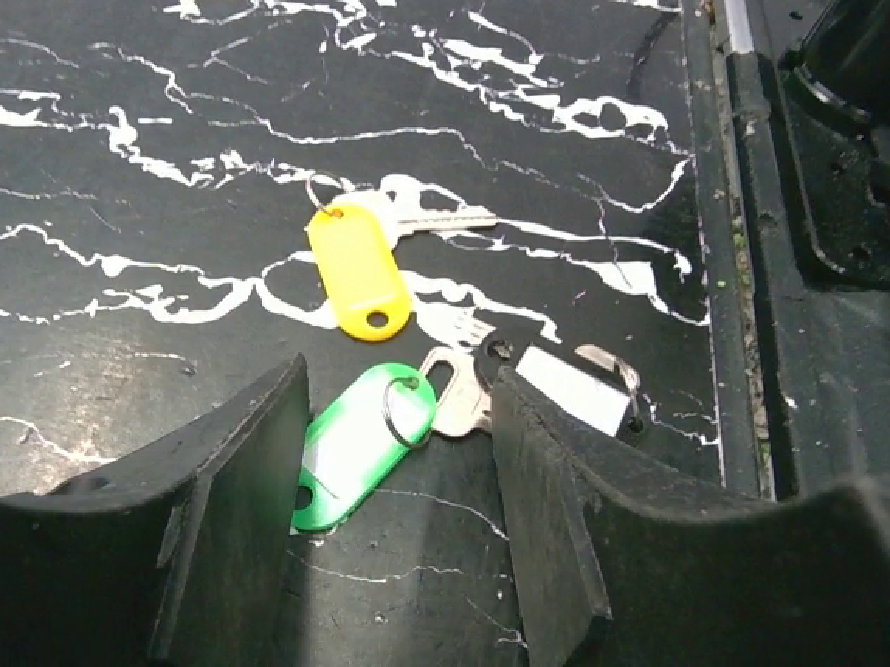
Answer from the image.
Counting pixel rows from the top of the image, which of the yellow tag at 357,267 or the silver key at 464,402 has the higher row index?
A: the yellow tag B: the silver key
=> B
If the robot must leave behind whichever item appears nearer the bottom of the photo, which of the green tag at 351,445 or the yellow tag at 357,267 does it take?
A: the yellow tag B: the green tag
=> A
